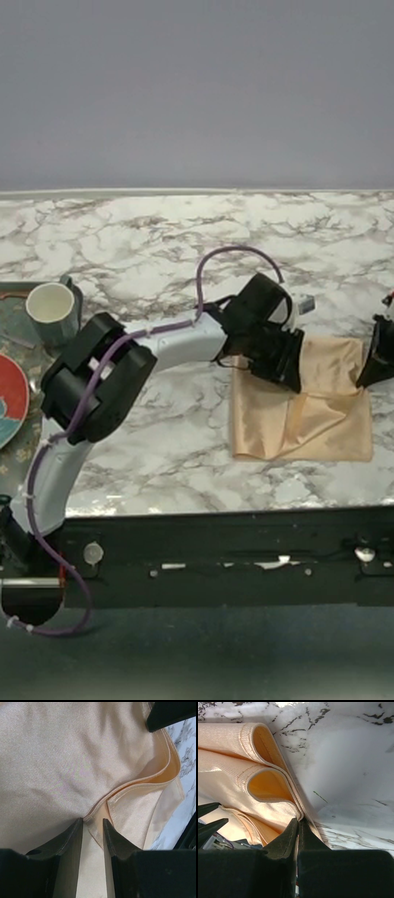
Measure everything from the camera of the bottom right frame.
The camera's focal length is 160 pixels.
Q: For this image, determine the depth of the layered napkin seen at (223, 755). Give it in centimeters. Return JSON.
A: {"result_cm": 9.2}
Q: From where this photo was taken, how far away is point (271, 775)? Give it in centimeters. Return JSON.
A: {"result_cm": 10.1}
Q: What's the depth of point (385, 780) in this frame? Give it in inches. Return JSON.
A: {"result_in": 2.8}
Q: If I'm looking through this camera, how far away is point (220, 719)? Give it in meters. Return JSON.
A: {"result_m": 0.083}
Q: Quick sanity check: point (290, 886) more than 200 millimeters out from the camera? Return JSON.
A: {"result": false}
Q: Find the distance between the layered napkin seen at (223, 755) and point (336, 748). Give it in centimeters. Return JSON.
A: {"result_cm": 6.3}
